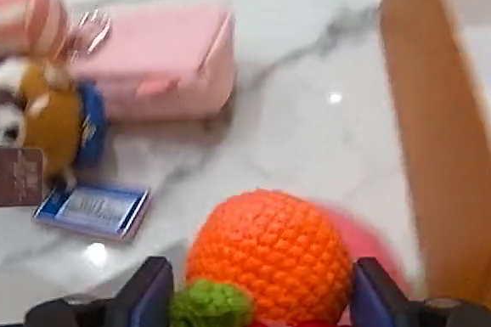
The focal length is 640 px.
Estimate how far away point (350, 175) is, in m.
0.380
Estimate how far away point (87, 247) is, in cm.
34.4
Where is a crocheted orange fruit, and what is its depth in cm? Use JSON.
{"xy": [271, 251], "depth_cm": 13.5}
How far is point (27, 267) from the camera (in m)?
0.333
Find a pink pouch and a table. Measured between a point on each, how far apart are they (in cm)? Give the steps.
Pink pouch: pixel (173, 60), depth ≈ 38.3 cm
Table: pixel (318, 77), depth ≈ 45.3 cm
Difference in the image plane ≈ 9.3 cm
Depth difference = 45.3 - 38.3 = 7.0 cm
Total distance = √(difference in the image plane² + depth difference²) = √(9.3² + 7.0²) = 11.6 cm
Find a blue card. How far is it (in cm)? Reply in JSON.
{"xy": [97, 209], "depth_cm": 35.7}
